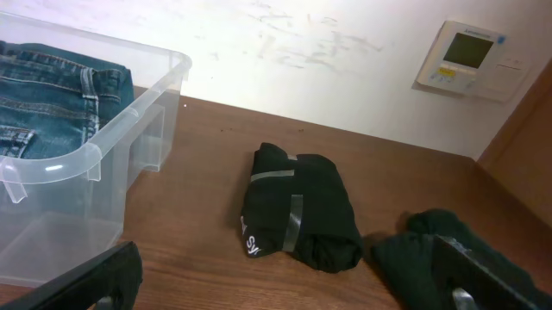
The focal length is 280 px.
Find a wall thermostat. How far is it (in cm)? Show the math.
Position in the image: (462, 60)
Endpoints: (466, 94), (483, 29)
Size in the image = √((483 - 466)² + (94 - 29)²) = 67 px
True size ≈ 12.8 cm
Distance = focal length · true size / size in the image = 280 · 12.8 / 67 = 53.5 cm
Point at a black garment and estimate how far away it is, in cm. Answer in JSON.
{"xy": [329, 250], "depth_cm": 28.5}
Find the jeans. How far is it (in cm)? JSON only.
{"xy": [65, 89], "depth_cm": 28.6}
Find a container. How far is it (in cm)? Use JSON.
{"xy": [64, 190], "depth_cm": 18.3}
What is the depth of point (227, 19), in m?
0.52
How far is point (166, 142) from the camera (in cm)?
37.4
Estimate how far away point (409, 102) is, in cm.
61.2
